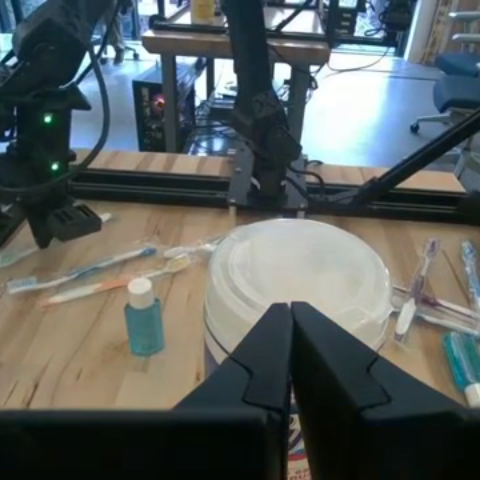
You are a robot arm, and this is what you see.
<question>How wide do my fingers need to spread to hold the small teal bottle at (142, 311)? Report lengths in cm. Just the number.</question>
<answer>3.3</answer>
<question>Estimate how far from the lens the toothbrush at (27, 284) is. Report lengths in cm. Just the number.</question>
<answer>52.4</answer>
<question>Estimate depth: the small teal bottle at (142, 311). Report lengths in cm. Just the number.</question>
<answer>40.6</answer>
